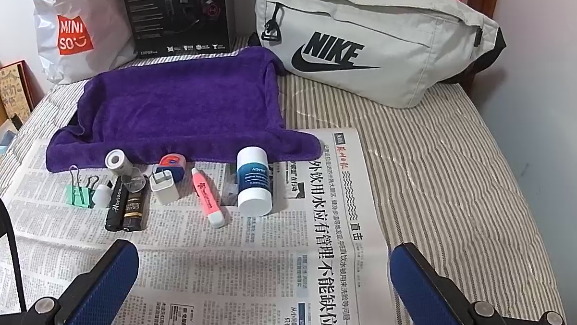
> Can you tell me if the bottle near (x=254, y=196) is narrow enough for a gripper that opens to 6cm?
yes
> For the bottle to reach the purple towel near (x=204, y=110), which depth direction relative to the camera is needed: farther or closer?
farther
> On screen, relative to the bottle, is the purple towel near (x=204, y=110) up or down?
up
